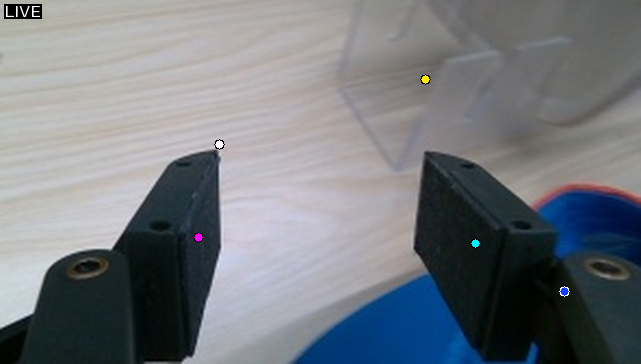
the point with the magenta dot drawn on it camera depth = 8.7 centimetres
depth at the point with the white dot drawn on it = 22.4 centimetres
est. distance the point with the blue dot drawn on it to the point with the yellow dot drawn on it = 21.8 centimetres
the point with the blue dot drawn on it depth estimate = 7.3 centimetres
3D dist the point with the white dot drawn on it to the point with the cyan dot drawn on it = 15.9 centimetres
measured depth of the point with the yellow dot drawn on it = 27.6 centimetres
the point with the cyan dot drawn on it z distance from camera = 8.7 centimetres
